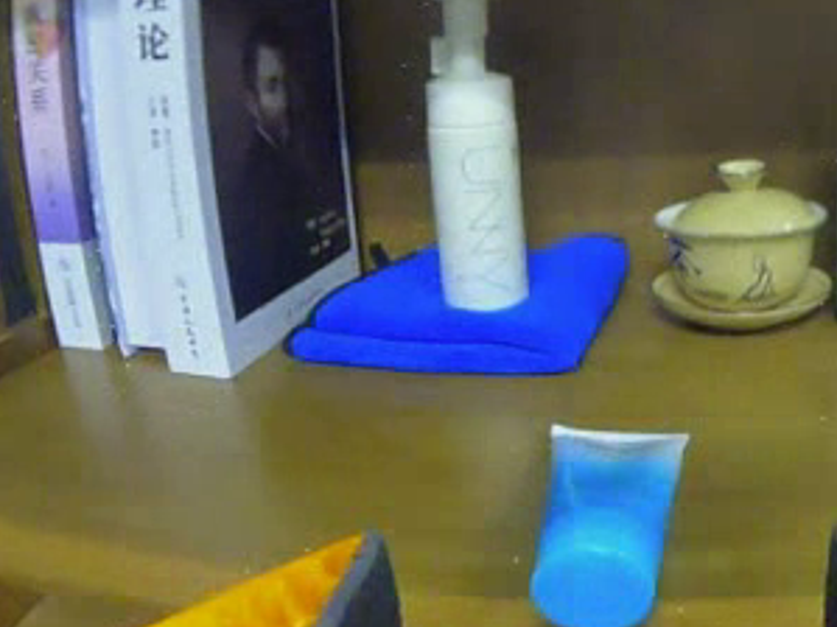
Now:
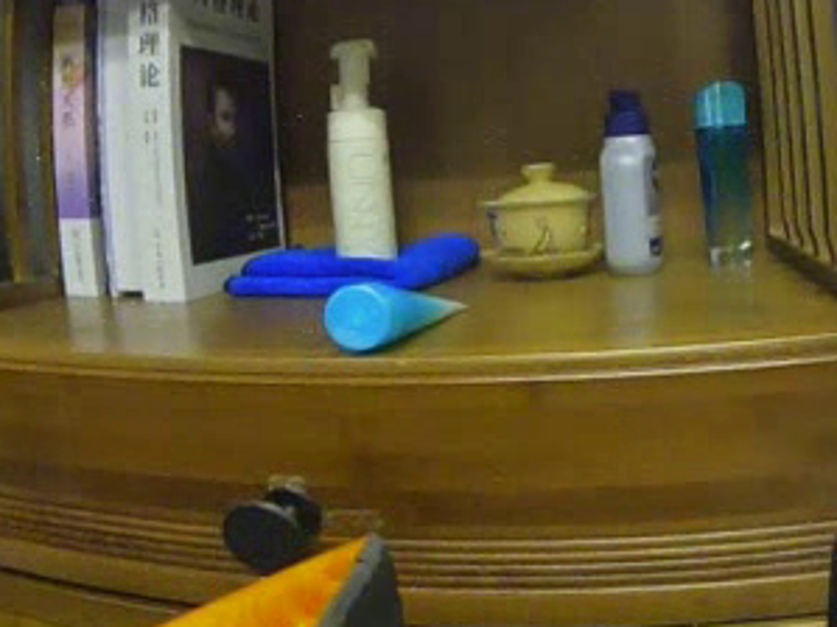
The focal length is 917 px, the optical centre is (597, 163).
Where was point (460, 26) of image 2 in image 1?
out of view
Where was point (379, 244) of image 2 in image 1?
[505, 276]
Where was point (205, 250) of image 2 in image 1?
[251, 293]
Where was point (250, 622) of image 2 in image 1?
on the gripper
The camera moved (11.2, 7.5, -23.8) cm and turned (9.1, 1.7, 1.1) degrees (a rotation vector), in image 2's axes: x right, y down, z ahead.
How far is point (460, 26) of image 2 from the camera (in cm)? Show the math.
Same point in image 1: out of view, so can't triangulate
Depth: about 76.5 cm
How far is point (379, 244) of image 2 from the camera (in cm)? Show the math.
Same point in image 1: (505, 276)
Lens distortion: too large to triangulate
Depth: about 66.3 cm
